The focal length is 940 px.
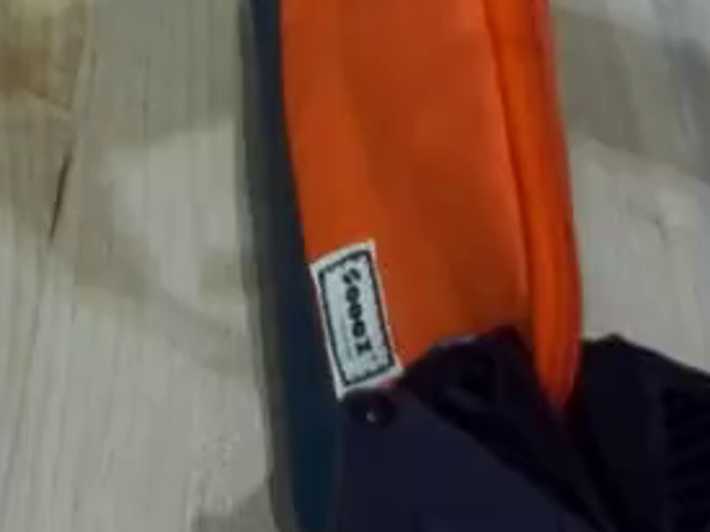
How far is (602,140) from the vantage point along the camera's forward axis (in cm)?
36.1

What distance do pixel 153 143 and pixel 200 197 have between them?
2.4 cm

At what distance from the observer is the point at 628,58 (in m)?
0.388

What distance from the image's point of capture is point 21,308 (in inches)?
10.28

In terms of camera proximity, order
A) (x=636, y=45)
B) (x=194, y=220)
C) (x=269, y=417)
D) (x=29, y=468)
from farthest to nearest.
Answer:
(x=636, y=45) > (x=194, y=220) > (x=269, y=417) > (x=29, y=468)

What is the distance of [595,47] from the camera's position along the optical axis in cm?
38.6

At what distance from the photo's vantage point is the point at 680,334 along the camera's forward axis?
32.5cm

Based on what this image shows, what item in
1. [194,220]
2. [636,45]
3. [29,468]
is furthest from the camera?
[636,45]

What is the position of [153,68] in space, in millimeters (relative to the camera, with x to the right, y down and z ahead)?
(-68, -67, 316)

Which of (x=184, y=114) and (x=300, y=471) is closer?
(x=300, y=471)

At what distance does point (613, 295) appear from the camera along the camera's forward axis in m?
0.326

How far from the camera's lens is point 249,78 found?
32.6 centimetres

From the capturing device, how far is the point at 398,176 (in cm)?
22.4

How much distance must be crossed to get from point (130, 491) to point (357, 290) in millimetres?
81

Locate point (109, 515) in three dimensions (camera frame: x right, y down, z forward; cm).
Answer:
(-6.4, 6.5, 24.1)

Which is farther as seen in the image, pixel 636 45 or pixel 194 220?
pixel 636 45

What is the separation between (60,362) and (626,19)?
0.899ft

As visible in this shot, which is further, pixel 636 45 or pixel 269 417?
pixel 636 45

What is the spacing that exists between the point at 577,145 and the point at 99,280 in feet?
0.608

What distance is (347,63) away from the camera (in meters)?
0.234

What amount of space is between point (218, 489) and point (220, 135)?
11.9 centimetres

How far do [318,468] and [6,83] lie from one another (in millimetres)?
158

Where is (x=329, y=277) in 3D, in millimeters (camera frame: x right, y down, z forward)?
(-7, 3, 241)
